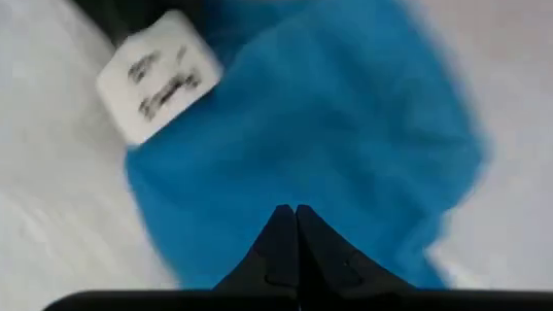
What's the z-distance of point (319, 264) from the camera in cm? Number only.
6.8
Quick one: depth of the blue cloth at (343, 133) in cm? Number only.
18.6
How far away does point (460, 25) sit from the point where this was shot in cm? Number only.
22.9
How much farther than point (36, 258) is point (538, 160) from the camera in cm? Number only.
4.5
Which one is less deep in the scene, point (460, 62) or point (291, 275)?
point (291, 275)
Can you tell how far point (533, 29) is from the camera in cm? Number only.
23.1
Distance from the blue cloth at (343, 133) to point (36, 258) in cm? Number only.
17.1
